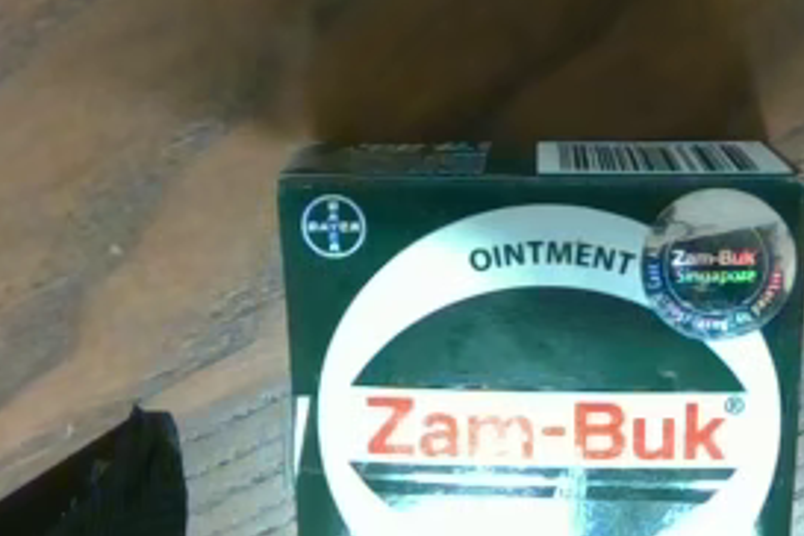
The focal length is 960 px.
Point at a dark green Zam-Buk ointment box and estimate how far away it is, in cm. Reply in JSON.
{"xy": [549, 290], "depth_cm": 11.1}
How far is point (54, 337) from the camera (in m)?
0.143
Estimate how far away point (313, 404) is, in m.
0.114
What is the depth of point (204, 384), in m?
0.144
